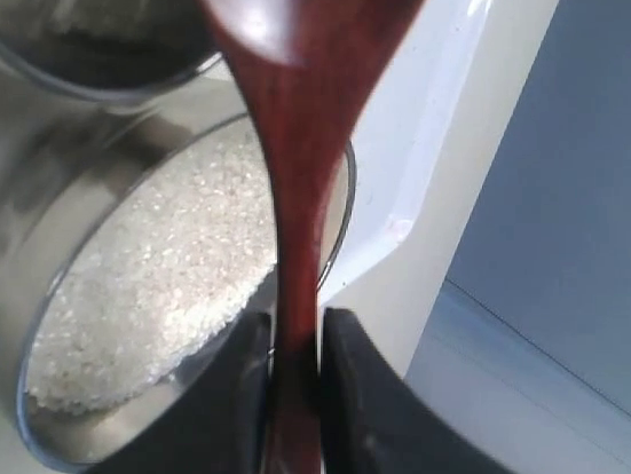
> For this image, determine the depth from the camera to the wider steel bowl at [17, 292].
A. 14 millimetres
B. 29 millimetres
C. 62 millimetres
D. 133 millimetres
D
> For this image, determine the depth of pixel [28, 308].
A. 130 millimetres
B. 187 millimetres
A
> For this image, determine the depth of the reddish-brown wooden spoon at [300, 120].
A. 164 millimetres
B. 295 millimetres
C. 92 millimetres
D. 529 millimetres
C
